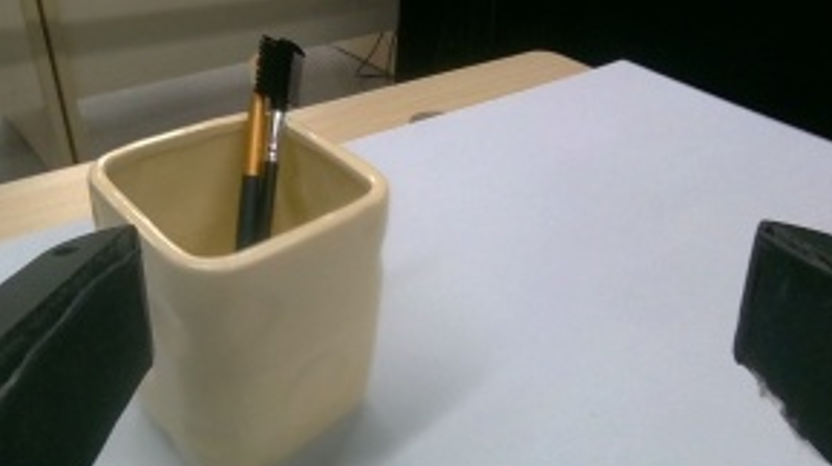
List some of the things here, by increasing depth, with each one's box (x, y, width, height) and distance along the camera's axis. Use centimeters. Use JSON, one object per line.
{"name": "makeup brush", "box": [236, 55, 29, 195], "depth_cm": 24.1}
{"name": "makeup brush", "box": [259, 37, 46, 202], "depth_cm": 24.4}

